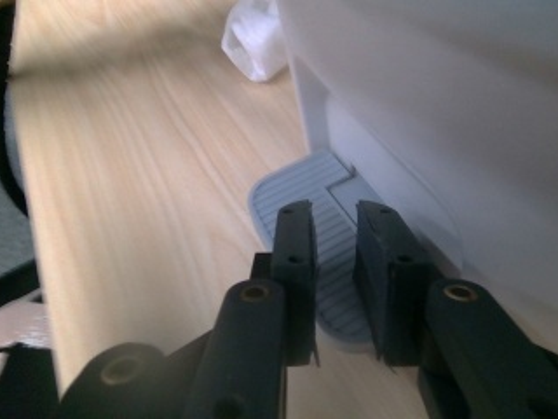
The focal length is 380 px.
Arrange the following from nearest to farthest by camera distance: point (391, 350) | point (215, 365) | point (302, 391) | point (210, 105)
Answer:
point (215, 365) → point (391, 350) → point (302, 391) → point (210, 105)

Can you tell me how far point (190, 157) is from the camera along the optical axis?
7.60 inches

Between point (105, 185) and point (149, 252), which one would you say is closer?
point (149, 252)

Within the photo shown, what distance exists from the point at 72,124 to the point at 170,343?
0.489ft

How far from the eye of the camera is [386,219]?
0.090 m

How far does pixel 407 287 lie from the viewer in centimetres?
7.4

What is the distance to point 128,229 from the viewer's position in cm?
17.4

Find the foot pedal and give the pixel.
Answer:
(333, 257)

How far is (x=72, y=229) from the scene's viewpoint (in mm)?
179

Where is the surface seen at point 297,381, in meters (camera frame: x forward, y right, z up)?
(0.127, 0.006, -0.058)

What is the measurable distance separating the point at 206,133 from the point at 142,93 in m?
0.060

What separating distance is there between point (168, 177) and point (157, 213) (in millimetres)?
21

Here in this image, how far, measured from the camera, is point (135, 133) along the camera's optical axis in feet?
0.690

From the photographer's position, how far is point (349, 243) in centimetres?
11.9

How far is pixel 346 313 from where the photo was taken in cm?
10.2

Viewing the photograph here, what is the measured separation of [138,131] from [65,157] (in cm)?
4.0

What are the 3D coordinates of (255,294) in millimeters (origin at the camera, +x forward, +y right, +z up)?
(70, -4, -16)

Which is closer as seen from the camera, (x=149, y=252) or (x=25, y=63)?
(x=149, y=252)
